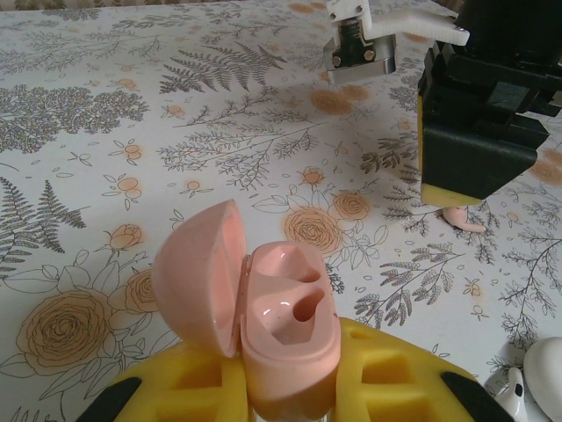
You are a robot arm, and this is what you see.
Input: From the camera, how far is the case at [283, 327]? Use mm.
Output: 78
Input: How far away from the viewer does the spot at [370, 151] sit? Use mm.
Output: 303
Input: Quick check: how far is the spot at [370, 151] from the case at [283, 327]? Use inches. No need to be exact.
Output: 10
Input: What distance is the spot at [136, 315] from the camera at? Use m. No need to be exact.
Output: 0.17
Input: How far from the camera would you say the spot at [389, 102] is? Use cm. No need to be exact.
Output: 37
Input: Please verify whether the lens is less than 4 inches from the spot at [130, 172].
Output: Nope.
